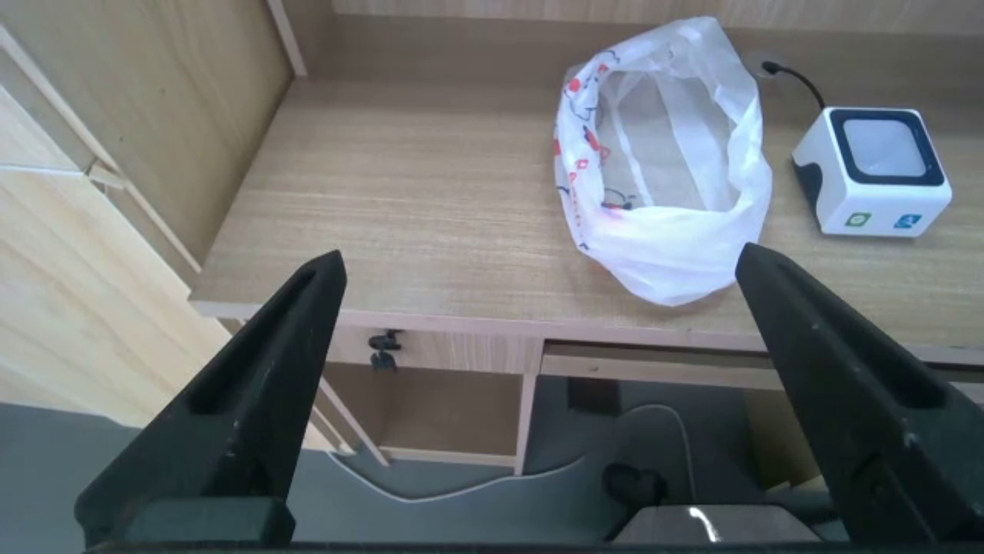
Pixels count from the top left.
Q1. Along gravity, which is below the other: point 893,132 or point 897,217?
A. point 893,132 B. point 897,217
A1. B. point 897,217

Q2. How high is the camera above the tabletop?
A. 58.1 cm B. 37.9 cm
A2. B. 37.9 cm

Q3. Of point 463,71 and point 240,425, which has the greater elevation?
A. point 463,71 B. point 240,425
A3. B. point 240,425

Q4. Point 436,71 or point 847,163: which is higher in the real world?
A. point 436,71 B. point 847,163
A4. B. point 847,163

